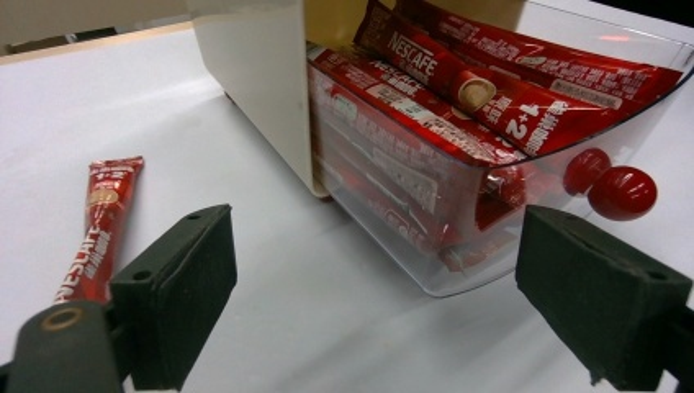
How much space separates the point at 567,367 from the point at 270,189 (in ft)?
0.51

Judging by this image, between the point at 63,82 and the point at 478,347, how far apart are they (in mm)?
351

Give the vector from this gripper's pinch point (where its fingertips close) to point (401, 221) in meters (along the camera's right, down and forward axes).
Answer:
(0.009, 0.001, 0.007)

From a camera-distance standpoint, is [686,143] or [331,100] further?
[686,143]

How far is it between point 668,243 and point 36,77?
1.459ft

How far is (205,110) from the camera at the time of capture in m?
0.25

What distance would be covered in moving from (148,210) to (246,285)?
7.5cm

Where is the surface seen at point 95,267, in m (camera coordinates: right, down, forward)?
(-0.099, 0.028, 0.139)

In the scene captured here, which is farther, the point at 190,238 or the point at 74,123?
the point at 74,123

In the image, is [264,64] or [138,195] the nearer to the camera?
[264,64]

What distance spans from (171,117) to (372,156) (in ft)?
0.67

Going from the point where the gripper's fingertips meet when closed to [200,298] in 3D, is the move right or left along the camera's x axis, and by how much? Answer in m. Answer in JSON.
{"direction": "left", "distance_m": 0.042}

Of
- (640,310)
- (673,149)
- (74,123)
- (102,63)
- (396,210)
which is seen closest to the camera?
(640,310)

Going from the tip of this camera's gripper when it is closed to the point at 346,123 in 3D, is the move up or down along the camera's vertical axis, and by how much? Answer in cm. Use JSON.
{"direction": "up", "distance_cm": 3.1}

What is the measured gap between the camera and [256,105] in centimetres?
18.8

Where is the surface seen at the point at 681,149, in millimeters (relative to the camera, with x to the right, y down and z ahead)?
(209, -29, 221)

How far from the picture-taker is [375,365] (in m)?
0.13

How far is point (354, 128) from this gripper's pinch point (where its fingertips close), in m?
0.03

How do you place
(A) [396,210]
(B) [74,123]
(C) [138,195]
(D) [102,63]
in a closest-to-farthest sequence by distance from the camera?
(A) [396,210] < (C) [138,195] < (B) [74,123] < (D) [102,63]

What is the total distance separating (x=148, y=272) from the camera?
65 mm

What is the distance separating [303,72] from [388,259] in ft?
0.29

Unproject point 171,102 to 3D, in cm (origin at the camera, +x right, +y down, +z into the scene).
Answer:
(-13.1, -7.0, 26.3)

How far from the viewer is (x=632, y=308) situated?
0.06 meters

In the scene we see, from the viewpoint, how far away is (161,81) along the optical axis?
0.940 feet

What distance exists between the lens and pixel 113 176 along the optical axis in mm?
186

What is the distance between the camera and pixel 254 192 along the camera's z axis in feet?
0.64

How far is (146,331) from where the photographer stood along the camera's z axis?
64 mm
